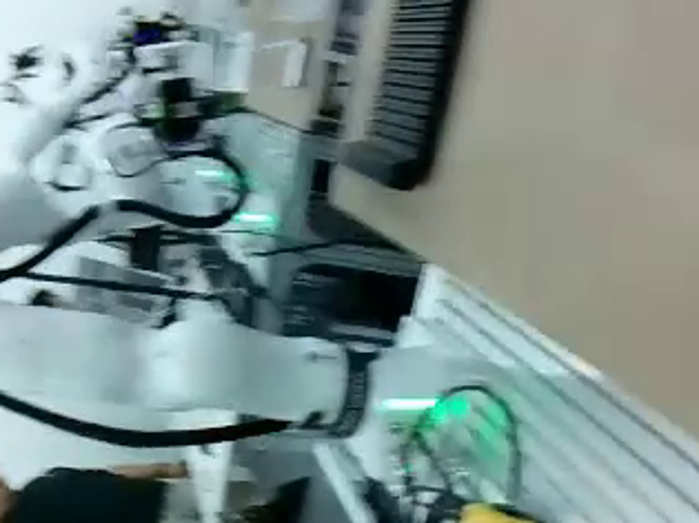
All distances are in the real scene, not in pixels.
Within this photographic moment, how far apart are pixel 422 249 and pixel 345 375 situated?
237mm

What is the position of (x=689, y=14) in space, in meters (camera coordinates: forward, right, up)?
(0.507, 0.237, 0.175)

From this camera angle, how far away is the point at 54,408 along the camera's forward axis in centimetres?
98.3

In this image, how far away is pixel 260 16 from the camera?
2566 millimetres

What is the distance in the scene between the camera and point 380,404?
3.356 ft

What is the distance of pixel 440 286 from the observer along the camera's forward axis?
114.3 cm

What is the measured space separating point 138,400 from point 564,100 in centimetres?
63.6

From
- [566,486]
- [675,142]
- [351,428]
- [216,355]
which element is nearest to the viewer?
[675,142]

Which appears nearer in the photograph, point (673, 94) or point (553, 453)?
point (673, 94)

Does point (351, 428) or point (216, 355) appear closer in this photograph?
point (216, 355)

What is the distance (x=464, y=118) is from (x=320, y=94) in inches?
46.43

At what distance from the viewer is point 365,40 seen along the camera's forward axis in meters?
1.124

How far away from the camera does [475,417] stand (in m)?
0.987

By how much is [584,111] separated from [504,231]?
141mm

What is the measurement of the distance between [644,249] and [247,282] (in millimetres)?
1756

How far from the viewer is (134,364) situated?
0.963 metres

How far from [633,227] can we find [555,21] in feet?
0.739

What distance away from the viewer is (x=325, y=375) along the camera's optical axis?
3.323ft

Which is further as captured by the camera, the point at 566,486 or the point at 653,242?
the point at 566,486

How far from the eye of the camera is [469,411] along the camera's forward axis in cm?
99.9

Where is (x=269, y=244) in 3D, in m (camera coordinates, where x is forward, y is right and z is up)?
(2.096, -0.208, 0.045)

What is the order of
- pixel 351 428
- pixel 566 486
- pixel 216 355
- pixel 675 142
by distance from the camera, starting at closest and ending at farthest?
1. pixel 675 142
2. pixel 566 486
3. pixel 216 355
4. pixel 351 428

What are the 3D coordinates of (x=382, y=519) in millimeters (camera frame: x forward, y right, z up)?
(1143, 54, -380)
